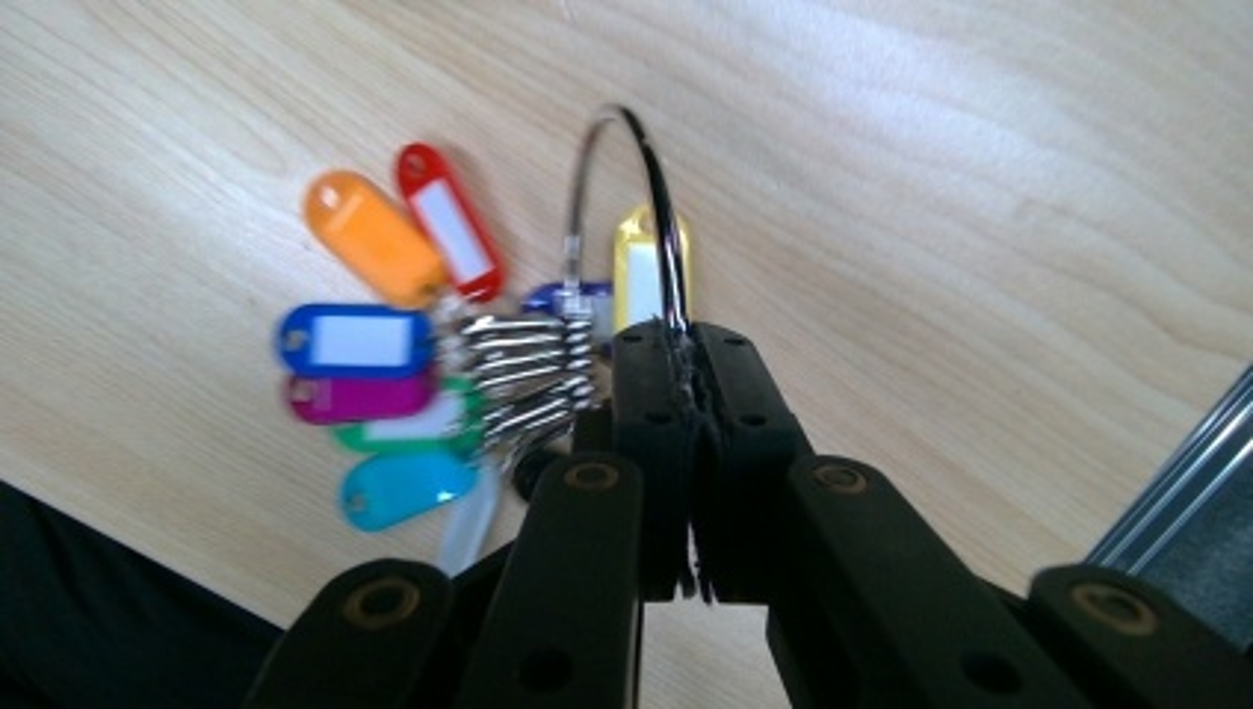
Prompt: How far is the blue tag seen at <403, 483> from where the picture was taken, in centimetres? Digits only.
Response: 19.2

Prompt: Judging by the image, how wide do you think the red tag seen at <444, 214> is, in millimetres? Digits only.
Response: 13

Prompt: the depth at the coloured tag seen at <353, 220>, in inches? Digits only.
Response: 6.9

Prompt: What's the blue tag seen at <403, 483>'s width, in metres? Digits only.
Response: 0.019

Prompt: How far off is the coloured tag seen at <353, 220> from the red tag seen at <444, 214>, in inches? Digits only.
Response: 1.0

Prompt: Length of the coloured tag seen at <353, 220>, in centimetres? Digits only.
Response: 4.6

